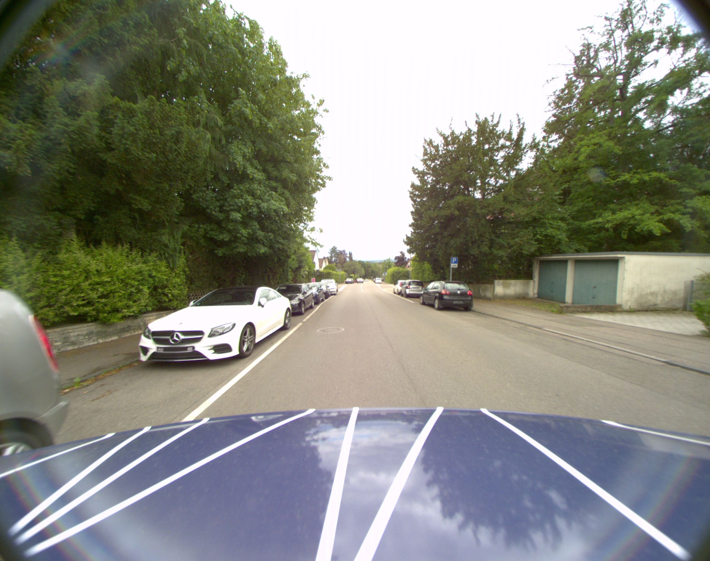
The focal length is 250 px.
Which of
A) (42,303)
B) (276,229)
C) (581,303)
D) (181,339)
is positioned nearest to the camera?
(181,339)

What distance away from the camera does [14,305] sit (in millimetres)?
4350

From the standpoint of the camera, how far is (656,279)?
1036 cm

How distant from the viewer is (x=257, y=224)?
1123 cm

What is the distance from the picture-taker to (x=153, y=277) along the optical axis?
7.37 metres

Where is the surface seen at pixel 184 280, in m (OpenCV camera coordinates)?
(-6.03, -0.11, 8.73)

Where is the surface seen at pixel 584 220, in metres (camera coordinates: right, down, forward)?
(14.23, -3.87, 15.52)

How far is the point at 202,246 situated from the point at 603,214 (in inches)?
816

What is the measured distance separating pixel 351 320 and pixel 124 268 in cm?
708

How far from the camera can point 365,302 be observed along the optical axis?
57.0 ft

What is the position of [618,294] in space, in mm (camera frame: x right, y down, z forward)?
(11158, 487, 10611)

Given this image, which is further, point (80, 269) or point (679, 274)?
point (679, 274)

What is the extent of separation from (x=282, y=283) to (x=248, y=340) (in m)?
15.5

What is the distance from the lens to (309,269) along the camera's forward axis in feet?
96.1

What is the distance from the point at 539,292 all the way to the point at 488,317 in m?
7.50

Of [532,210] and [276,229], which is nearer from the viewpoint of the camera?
[276,229]

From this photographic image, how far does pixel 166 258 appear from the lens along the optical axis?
7.69 meters

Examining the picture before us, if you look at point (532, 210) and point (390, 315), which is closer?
point (390, 315)

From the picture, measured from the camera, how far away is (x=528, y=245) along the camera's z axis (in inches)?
557

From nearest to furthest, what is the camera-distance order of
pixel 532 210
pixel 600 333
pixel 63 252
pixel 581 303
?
pixel 63 252 < pixel 600 333 < pixel 581 303 < pixel 532 210

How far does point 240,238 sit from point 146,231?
2711mm

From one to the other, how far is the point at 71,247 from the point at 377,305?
40.2ft

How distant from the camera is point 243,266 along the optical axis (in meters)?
14.1
